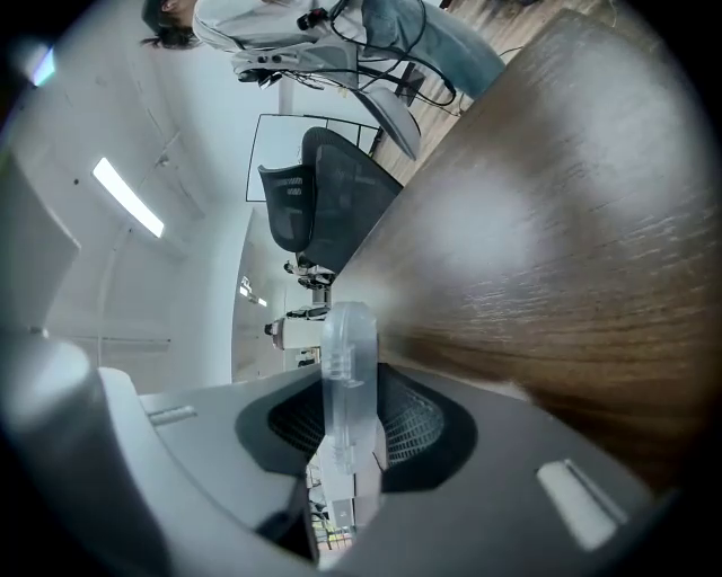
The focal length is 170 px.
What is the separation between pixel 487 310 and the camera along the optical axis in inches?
3.23

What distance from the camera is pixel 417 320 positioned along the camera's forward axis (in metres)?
0.145

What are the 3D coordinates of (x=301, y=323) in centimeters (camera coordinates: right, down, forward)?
(-15.9, 10.6, 43.0)

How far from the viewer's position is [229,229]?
8.566 ft

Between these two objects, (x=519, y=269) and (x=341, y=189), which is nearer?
(x=519, y=269)

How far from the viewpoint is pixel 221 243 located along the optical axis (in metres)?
2.513

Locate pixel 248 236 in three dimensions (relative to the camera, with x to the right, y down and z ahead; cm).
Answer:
(-216.8, -91.7, 285.3)

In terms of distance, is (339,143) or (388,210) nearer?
(388,210)

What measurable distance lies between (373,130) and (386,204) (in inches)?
96.21

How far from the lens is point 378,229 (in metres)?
0.231

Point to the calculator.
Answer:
(344, 348)

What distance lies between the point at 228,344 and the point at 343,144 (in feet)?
10.100

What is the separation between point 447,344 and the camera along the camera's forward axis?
11.1 centimetres

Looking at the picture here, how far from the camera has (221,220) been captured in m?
2.589

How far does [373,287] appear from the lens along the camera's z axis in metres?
0.247

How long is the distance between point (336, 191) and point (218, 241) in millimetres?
3324

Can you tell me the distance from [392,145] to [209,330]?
3.754 metres

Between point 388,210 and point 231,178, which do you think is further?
point 231,178
